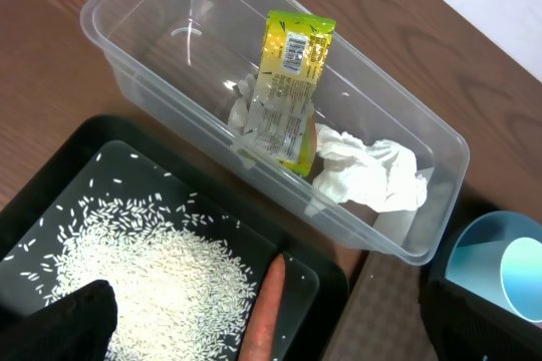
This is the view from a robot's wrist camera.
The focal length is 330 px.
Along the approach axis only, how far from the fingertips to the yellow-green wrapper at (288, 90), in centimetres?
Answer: In the pointing direction, the distance still to close between the jaws and the yellow-green wrapper at (288, 90) is 20.8 centimetres.
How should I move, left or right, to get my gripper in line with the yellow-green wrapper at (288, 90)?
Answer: With the gripper as reference, the yellow-green wrapper at (288, 90) sits to the right.
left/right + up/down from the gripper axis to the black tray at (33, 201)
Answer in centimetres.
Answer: The alignment correction needed for the black tray at (33, 201) in gripper coordinates is 18.3 centimetres left and 5.4 centimetres down.
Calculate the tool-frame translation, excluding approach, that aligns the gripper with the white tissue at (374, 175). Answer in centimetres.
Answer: In the gripper's own frame, pointing the fingers straight at the white tissue at (374, 175) calls for a shift of 10.2 centimetres right and 5.9 centimetres down.
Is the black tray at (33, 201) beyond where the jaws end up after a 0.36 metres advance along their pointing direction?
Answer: Nope.
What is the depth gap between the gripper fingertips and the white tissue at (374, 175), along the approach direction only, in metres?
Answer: Only counting the approach direction, the white tissue at (374, 175) is forward of the fingertip plane by 0.207 metres.
